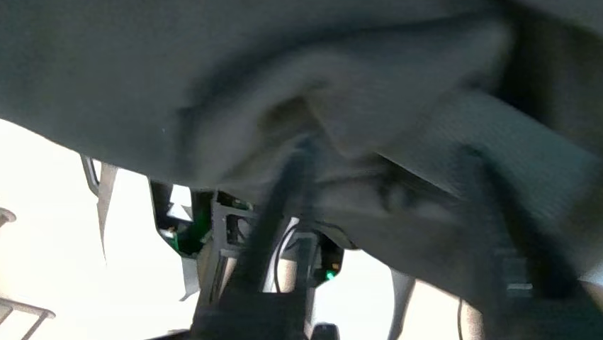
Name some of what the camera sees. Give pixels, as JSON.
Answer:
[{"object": "garment", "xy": [249, 3]}]

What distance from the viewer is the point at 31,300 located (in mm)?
1677

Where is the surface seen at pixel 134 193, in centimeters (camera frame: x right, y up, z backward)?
(-27.6, -3.8, -79.1)

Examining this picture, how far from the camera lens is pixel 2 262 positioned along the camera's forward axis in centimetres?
163.2

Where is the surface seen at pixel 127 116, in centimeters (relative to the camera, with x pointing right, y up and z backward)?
(-6.3, 2.0, -17.3)

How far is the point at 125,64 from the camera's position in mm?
158

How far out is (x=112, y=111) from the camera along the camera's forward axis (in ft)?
0.564

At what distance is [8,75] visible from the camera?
159 millimetres

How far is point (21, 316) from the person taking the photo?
1754 mm

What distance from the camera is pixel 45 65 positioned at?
161 millimetres

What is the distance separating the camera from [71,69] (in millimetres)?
162
